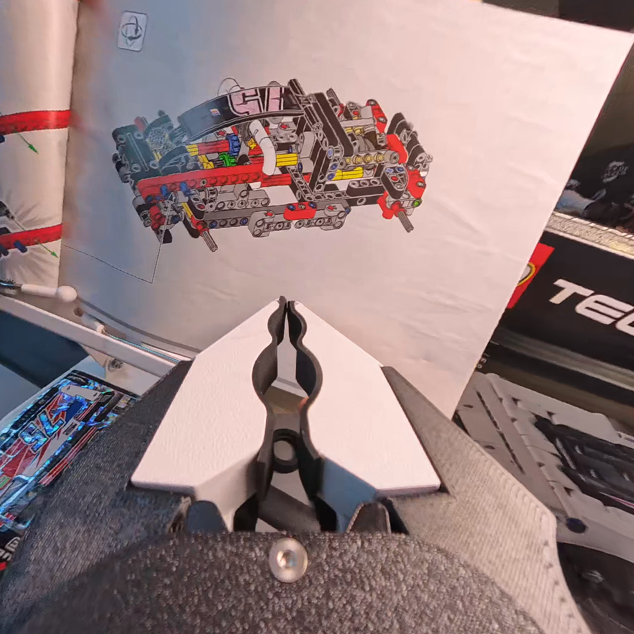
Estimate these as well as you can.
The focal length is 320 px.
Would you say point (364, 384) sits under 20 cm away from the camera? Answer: yep
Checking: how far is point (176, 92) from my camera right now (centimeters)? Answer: 15.8 cm
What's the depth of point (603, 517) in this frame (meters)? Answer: 0.224 m
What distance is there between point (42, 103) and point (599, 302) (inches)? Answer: 12.1 in
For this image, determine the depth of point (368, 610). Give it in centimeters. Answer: 4.3 cm
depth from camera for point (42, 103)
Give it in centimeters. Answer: 15.8 cm
